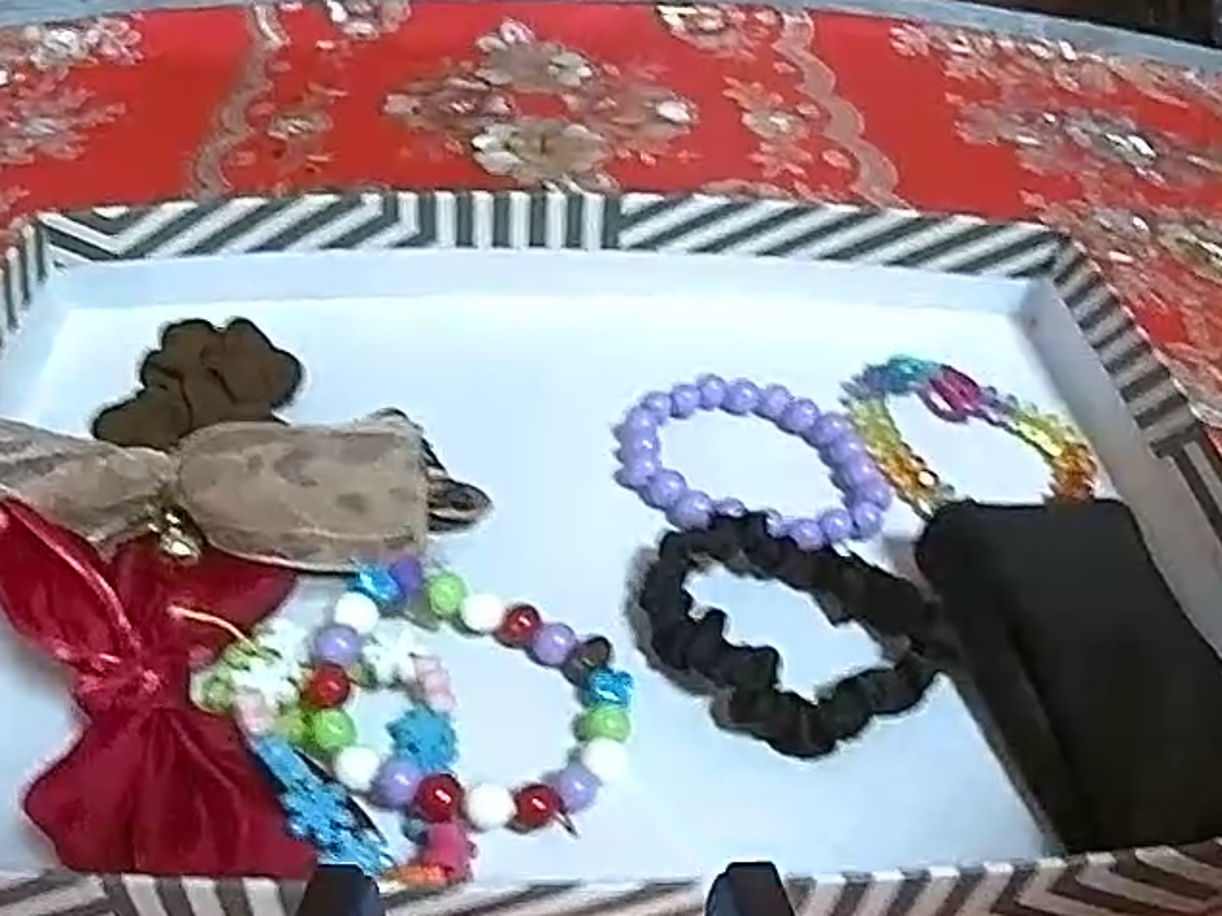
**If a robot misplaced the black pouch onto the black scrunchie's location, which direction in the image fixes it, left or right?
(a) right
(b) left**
a

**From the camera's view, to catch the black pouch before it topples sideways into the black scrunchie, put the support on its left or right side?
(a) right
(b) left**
b

